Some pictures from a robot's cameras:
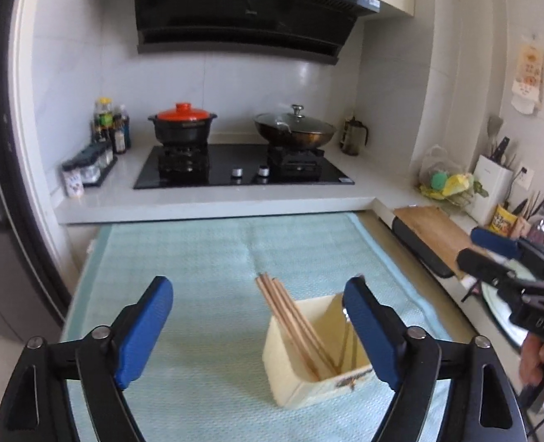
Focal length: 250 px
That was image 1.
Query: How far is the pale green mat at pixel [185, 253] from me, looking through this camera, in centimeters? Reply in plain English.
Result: Roughly 57.9 cm.
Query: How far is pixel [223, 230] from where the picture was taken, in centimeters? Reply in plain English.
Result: The camera is 66.6 cm from pixel [223, 230].
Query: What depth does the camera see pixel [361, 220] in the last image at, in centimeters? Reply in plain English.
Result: 80.0 cm from the camera.
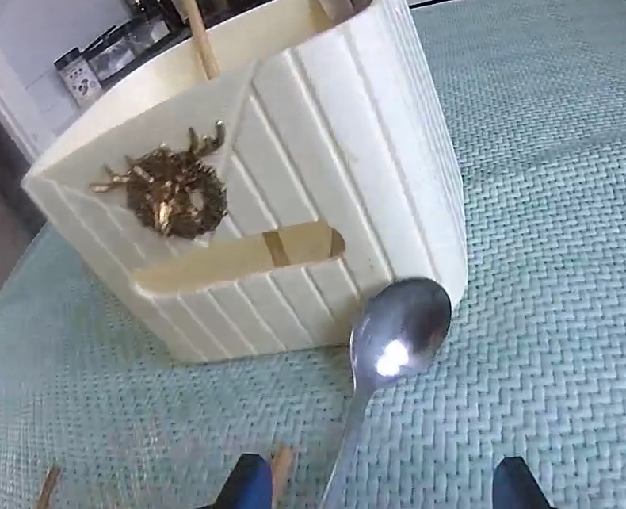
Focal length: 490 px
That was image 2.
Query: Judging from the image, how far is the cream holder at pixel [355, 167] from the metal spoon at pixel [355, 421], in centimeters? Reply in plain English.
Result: 9.0 cm or so.
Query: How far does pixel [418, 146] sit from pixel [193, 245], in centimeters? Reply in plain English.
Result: Around 8.7 cm.
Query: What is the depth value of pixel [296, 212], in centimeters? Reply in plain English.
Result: Depth: 15.9 cm.
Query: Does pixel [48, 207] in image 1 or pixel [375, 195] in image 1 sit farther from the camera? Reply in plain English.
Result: The farther one is pixel [375, 195] in image 1.
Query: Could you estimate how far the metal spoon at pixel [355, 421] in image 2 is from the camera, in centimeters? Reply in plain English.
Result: The depth is 16.9 cm.
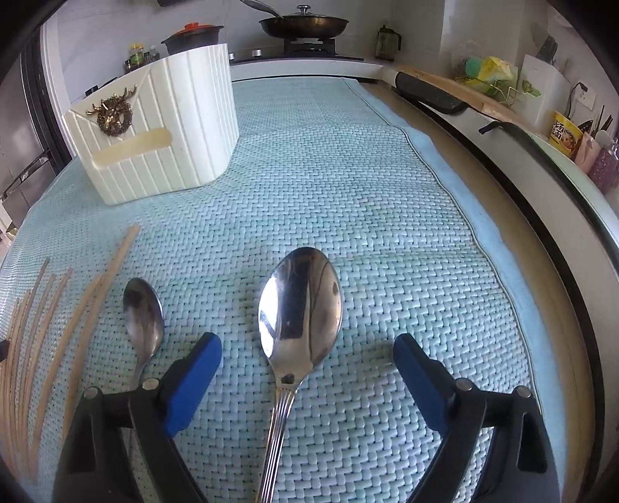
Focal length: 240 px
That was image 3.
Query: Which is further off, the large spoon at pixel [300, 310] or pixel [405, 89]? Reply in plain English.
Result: Pixel [405, 89], it's more distant.
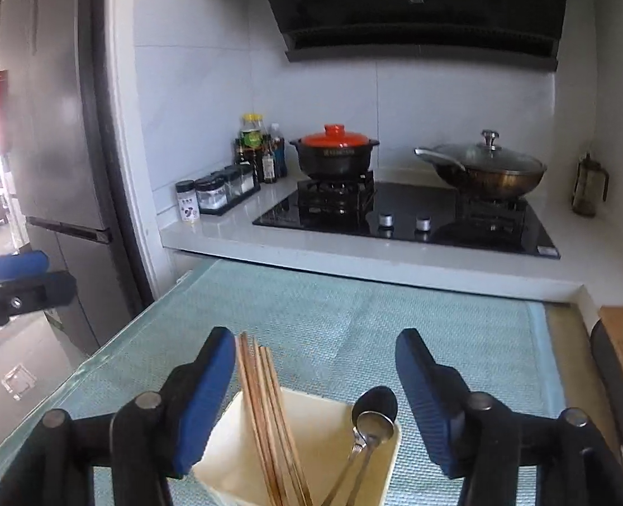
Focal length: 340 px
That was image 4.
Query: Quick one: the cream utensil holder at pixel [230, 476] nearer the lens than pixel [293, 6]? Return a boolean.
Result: True
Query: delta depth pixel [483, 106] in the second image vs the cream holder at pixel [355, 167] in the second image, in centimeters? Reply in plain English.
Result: It's 17.2 cm farther away.
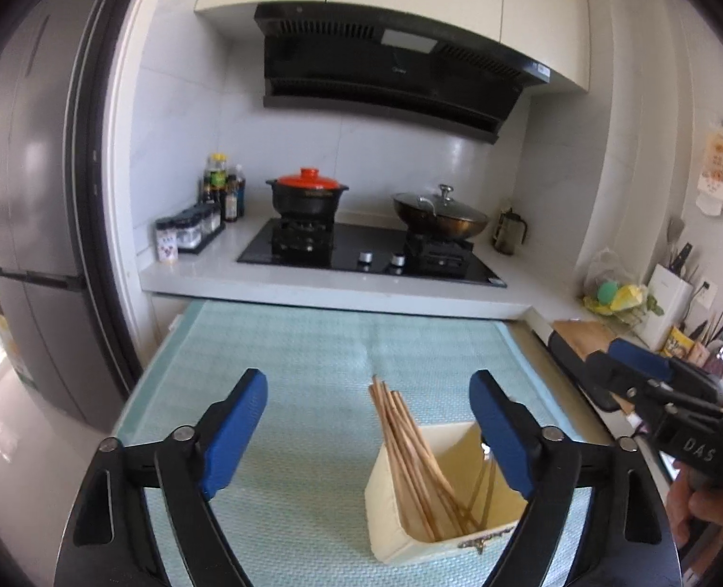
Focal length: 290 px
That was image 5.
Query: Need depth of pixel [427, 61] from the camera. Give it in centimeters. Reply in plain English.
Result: Close to 70.8 cm.
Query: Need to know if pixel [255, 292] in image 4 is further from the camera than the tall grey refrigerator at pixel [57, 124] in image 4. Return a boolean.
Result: False
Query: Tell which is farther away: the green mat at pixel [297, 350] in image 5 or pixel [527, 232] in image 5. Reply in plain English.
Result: Pixel [527, 232] in image 5 is deeper.
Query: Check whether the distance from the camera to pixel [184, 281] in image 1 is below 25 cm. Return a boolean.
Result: False
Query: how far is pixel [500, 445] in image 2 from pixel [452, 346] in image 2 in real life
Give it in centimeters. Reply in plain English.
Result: I get 4.8 cm.
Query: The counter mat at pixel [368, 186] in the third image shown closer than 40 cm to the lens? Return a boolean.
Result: True
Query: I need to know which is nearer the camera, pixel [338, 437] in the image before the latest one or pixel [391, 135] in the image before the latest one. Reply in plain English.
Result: Pixel [338, 437] in the image before the latest one.
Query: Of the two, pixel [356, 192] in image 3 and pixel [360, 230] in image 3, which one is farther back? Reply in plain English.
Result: pixel [356, 192] in image 3
